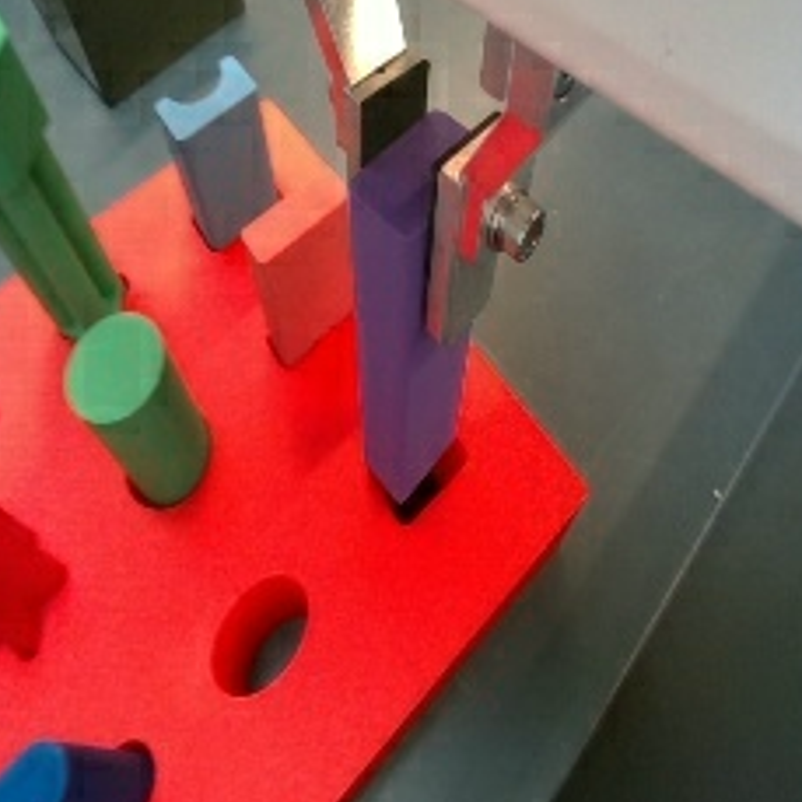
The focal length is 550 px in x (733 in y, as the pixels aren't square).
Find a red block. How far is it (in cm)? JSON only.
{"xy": [299, 257], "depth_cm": 20.3}
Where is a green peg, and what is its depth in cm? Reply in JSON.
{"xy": [124, 379], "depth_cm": 17.8}
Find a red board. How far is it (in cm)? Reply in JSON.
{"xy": [288, 509], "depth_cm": 21.3}
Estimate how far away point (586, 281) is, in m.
0.311
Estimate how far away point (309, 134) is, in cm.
36.5
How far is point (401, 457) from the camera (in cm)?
18.2
